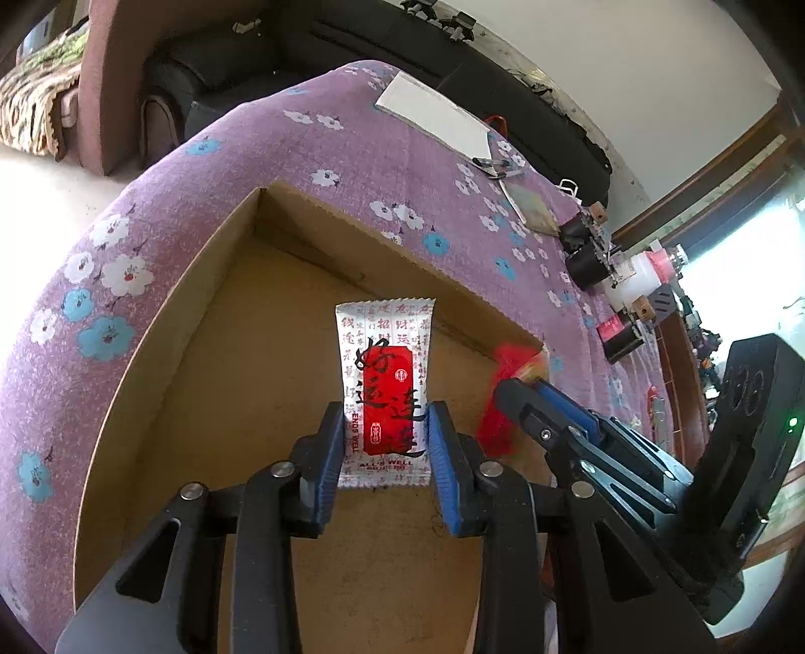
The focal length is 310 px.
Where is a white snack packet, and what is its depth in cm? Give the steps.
Location: (384, 376)
Opposite edges: (344, 393), (425, 392)
Size in pixels = √((425 - 344)² + (393 - 392)²) = 81 px
Real size ≈ 3.0 cm
Distance = focal length · real size / size in pixels = 310 · 3.0 / 81 = 11.5 cm
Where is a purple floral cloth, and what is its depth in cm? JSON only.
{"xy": [320, 135], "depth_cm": 21.7}
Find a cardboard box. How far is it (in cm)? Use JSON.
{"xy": [233, 373], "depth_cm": 12.4}
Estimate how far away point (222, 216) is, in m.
0.14
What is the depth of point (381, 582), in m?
0.11
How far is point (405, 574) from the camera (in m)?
0.12
